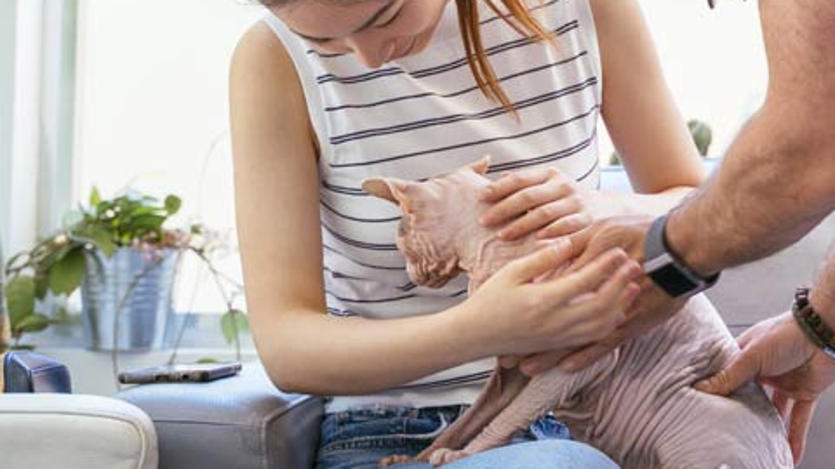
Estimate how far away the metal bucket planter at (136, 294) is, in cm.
299.4
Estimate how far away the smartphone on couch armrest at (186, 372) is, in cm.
201.0
